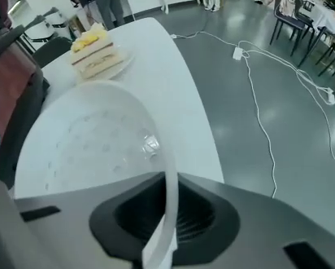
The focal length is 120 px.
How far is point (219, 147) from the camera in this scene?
0.807m

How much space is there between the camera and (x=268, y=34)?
1.157 meters

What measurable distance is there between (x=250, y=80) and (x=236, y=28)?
120.6 cm

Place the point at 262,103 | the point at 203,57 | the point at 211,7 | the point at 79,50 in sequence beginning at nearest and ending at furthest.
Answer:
the point at 79,50, the point at 262,103, the point at 203,57, the point at 211,7

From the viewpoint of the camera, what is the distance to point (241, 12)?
153.1 cm

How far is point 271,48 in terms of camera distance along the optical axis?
1.045 meters

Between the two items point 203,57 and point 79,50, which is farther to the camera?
point 203,57

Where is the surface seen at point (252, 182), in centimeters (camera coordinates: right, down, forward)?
(53.8, 32.5, 68.7)

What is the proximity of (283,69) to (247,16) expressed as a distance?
1.733 metres

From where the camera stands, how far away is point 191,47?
1257 mm

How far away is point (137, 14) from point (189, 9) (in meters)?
1.232

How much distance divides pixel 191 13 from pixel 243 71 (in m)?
1.917

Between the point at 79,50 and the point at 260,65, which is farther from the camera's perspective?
the point at 260,65

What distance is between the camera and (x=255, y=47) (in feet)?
3.587

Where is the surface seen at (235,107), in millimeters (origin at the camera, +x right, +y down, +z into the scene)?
(555, -207, 886)

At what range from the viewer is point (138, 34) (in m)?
0.251

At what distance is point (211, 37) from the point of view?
1.278 metres
